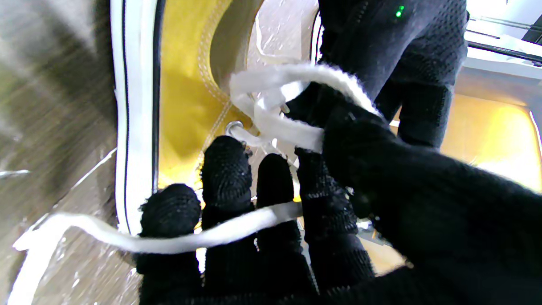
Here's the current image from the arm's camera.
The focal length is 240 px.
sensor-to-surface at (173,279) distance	0.09 m
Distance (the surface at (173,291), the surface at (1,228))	0.10 m
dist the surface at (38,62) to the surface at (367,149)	0.14 m
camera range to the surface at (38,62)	0.10 m
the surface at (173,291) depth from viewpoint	0.08 m
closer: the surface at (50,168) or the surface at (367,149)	the surface at (367,149)
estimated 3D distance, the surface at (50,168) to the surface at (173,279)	0.09 m
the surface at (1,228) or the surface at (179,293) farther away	the surface at (1,228)
